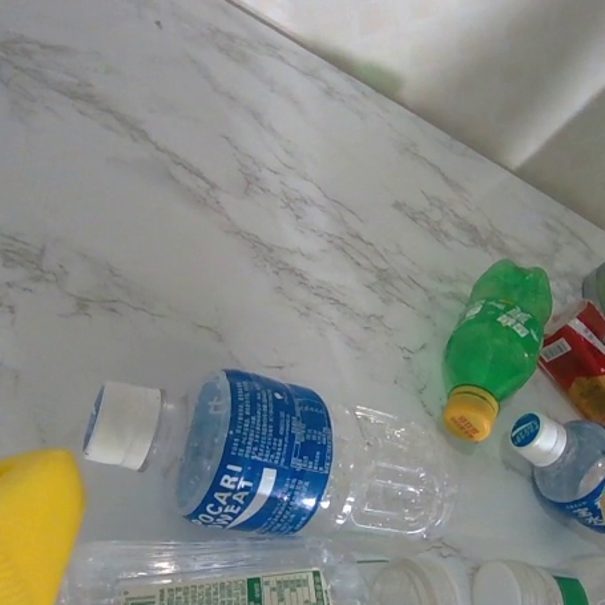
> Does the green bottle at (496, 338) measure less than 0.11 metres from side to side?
yep
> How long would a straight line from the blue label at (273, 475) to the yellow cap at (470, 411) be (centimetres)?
15.4 centimetres
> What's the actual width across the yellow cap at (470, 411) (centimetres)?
2.9 centimetres
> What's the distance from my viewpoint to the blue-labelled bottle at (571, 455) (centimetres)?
33.3 centimetres
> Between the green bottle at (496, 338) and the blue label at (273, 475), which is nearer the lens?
the blue label
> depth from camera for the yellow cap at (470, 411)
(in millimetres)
309 millimetres
